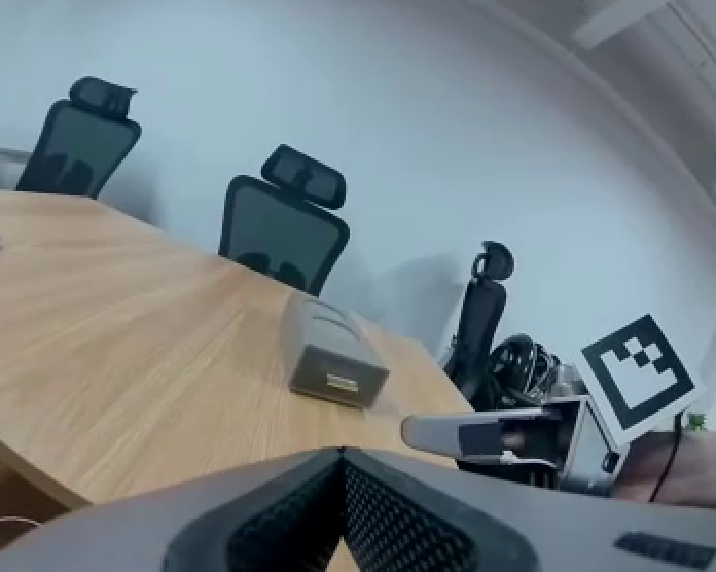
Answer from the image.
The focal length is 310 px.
For the surface at <75, 391> and the surface at <85, 159>, whose distance to the camera is larger? the surface at <85, 159>
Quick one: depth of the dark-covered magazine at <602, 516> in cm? The camera can't see the dark-covered magazine from here.
box visible? Write 1 for yes and 0 for no. 1
